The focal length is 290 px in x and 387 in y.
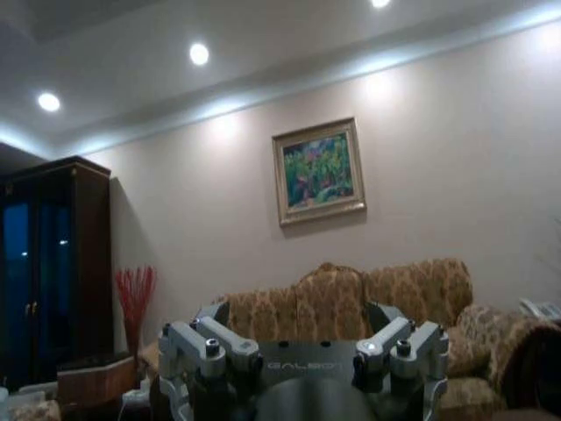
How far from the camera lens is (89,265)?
2698 millimetres

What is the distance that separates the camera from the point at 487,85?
248.1cm

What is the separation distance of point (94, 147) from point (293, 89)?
2282 millimetres

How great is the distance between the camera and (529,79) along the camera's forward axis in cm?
242.1

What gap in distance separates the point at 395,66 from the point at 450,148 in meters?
0.758

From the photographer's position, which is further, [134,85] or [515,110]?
[134,85]

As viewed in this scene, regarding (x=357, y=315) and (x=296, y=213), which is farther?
(x=296, y=213)

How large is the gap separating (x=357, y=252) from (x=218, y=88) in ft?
5.996

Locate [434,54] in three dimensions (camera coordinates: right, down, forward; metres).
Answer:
(1.392, -1.103, 2.601)

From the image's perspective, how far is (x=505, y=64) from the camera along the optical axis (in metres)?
2.474

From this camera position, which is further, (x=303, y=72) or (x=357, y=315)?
(x=303, y=72)

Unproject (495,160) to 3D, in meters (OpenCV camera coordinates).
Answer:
(1.805, -0.344, 2.397)

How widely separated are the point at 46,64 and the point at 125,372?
2008 millimetres

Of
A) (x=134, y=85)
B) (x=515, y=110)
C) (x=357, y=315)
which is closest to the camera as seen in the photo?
(x=357, y=315)

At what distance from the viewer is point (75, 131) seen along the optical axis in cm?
319.7

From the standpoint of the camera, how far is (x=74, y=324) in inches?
98.98

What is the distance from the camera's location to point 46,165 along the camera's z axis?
8.835ft

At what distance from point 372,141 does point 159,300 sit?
2.346 meters

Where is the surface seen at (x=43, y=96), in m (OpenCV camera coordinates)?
(-2.258, -0.841, 2.674)

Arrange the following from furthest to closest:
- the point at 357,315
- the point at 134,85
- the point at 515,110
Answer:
the point at 134,85 > the point at 515,110 > the point at 357,315

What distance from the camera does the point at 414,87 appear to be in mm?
2600

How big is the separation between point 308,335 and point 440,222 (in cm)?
133.6

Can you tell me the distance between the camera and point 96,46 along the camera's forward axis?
2287 millimetres
